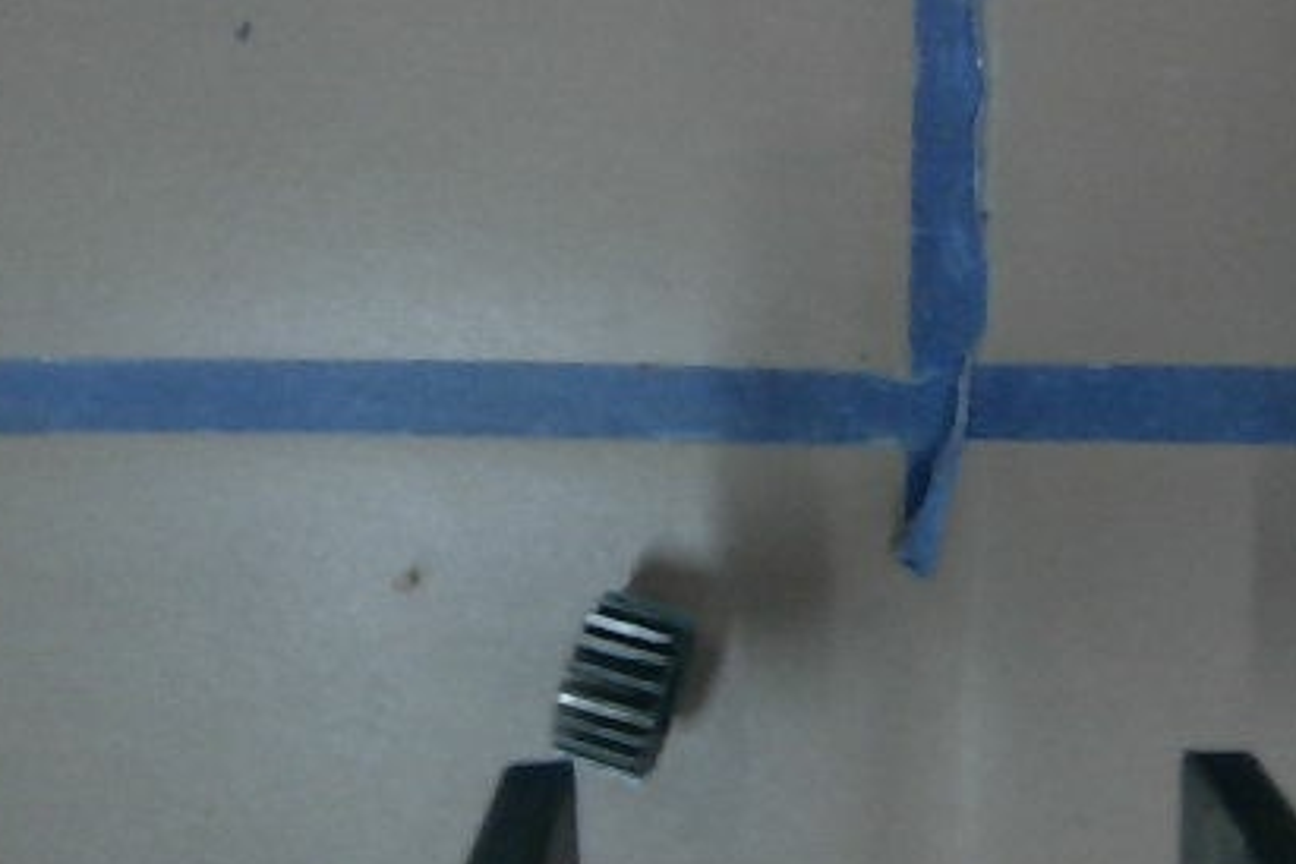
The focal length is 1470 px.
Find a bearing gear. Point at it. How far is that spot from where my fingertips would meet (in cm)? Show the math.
Where the fingertips would meet: pixel (874, 827), depth ≈ 16.0 cm
Bearing gear: pixel (629, 676), depth ≈ 18.4 cm
Ahead = object depth - fingertip depth = 18.4 - 16.0 = 2.4 cm
Right of the fingertips ≈ -2.9 cm
Down from the fingertips ≈ -1.0 cm
Total distance = √(ahead² + right² + down²) = √(2.4² + (-2.9)² + (-1.0)²) = 3.9 cm
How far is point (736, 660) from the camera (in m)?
0.196
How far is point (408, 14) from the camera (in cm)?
19.1
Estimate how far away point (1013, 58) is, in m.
0.186
